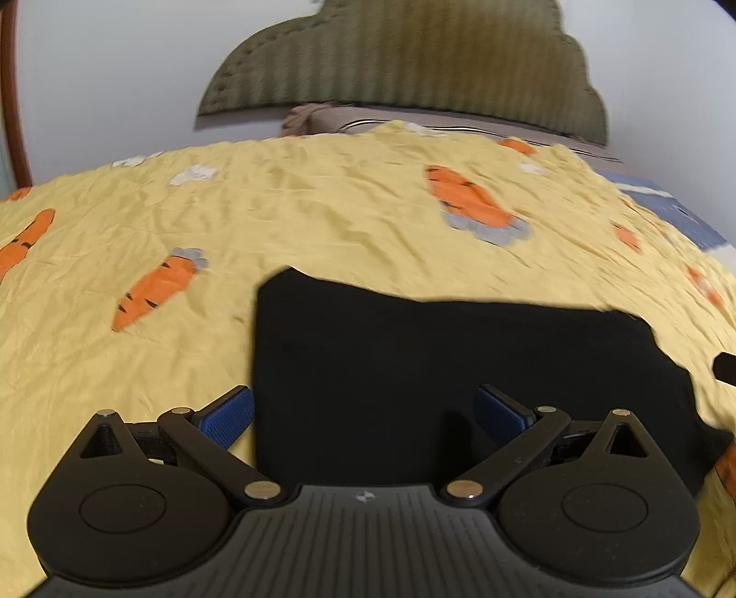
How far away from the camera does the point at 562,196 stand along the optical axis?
46.7cm

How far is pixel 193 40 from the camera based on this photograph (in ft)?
2.483

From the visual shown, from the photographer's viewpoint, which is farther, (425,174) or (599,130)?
(599,130)

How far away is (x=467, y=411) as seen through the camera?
0.168 meters

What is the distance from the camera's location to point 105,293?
21.7cm

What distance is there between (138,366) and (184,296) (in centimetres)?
6.7

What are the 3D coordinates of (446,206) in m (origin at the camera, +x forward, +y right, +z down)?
(0.369, 0.092, -0.113)

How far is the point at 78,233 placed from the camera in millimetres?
273

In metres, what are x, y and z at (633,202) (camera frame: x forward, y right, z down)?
(0.635, 0.670, -0.261)

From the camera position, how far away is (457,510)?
5.4 centimetres

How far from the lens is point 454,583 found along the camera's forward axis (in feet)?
0.124

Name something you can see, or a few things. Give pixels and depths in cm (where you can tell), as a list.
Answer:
- green scalloped headboard (405, 59): 101.1 cm
- black pants (441, 367): 18.5 cm
- yellow carrot-print bedspread (321, 211): 32.8 cm
- striped pillow (414, 120)

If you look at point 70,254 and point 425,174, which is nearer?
point 70,254

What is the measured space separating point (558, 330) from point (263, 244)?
0.240m

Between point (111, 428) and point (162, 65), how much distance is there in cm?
122.8

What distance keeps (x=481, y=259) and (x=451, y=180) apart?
19.0 cm

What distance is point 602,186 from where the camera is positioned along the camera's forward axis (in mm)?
649
